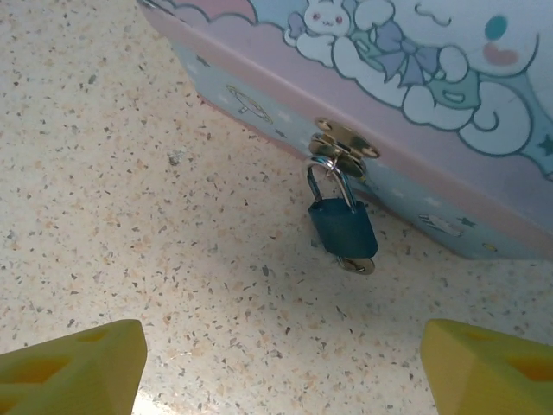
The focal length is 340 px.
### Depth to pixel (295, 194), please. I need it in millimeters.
167

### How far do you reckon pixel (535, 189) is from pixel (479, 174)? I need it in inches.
0.6

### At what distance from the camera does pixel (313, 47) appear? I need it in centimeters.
9.7

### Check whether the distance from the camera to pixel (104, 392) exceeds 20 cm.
No

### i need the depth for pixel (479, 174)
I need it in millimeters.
90

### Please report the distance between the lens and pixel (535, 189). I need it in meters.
0.089

